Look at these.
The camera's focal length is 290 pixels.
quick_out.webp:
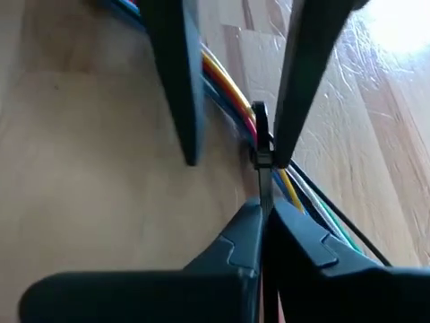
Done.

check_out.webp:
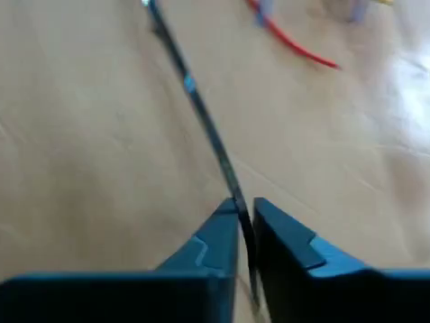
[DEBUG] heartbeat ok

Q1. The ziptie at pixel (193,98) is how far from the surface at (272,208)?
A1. Around 5.5 centimetres.

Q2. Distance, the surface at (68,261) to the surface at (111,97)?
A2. Around 6.0 centimetres.

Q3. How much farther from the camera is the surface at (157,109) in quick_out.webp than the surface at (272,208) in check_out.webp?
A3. 3.4 centimetres.

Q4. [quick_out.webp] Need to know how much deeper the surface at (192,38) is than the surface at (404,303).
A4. Around 6.4 centimetres.

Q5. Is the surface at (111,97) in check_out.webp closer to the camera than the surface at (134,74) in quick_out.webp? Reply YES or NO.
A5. YES.

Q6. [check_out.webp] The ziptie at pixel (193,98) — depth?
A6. Around 11.8 centimetres.

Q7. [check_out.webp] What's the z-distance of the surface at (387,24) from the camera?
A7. Around 15.6 centimetres.

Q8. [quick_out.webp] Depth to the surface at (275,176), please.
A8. Around 13.0 centimetres.

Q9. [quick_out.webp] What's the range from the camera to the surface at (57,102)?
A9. Around 11.6 centimetres.

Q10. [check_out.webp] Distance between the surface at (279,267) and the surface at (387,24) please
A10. Around 15.3 centimetres.

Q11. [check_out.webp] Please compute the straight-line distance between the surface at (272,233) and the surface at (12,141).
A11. Around 8.8 centimetres.

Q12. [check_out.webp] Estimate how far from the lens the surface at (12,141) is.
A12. Around 9.7 centimetres.

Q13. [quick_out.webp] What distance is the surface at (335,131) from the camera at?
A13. Around 15.3 centimetres.

